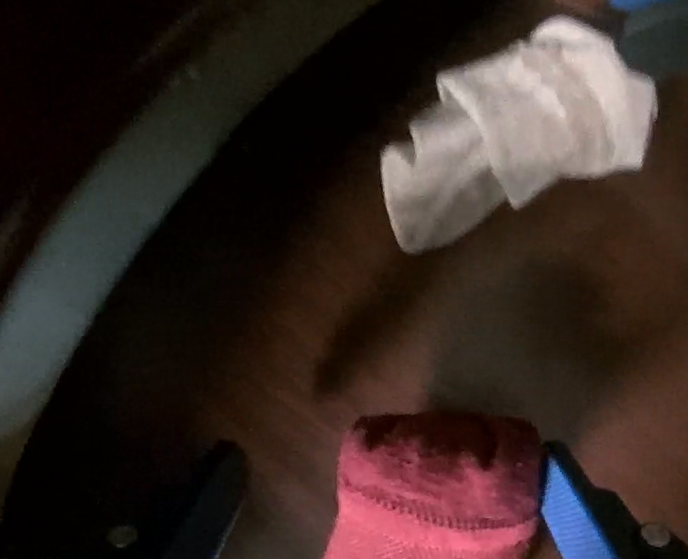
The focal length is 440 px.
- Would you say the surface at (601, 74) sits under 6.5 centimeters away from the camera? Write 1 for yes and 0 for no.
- 0
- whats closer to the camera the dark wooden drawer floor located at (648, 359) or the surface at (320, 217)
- The dark wooden drawer floor located at (648, 359)
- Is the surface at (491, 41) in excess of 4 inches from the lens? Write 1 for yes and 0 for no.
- 1
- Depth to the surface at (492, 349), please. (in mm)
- 130 millimeters
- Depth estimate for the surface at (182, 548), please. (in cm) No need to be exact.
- 7 centimeters
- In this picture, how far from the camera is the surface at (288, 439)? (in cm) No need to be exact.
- 13 centimeters
